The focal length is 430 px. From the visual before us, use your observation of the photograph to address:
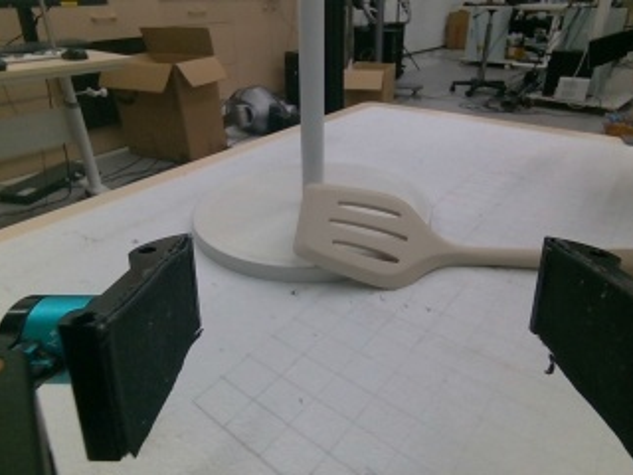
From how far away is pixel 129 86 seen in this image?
217.1cm

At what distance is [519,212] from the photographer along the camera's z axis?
386mm

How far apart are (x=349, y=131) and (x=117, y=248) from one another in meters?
0.376

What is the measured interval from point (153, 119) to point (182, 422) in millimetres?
2333

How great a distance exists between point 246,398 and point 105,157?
2.577 meters

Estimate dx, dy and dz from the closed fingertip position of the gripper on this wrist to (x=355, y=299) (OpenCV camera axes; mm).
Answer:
(14, 34, 171)

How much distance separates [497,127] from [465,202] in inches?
10.96

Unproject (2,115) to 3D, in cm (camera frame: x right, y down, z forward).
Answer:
(-136.2, -52.9, 187.1)

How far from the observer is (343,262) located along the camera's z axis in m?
0.287

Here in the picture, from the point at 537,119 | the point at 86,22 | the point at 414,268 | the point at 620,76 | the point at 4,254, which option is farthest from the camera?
the point at 620,76

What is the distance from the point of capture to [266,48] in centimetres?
321.5

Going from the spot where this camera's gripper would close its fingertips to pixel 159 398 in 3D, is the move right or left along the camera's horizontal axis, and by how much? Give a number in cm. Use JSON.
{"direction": "left", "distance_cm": 4.0}

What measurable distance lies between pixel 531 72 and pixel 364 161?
344.8 centimetres

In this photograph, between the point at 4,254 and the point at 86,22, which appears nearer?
the point at 4,254

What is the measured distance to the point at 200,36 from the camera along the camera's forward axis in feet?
7.241

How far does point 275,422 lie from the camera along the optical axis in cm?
20.5

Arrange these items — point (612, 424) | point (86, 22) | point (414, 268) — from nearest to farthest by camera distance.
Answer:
point (612, 424), point (414, 268), point (86, 22)

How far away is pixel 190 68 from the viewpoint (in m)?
2.086

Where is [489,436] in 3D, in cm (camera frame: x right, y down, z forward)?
(8.0, 9.2, 19.6)

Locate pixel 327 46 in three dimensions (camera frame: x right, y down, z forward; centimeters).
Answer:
(3.7, -64.4, 144.3)

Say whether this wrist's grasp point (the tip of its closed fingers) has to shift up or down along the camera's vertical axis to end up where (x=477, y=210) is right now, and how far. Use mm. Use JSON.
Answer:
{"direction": "up", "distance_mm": 32}

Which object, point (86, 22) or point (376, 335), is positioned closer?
point (376, 335)

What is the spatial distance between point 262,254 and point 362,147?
289mm

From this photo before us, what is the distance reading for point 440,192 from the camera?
42.7 centimetres

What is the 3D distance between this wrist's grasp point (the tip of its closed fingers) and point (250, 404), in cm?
13.4

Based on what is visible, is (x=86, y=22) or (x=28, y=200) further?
(x=86, y=22)

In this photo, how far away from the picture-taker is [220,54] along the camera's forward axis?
2906 mm
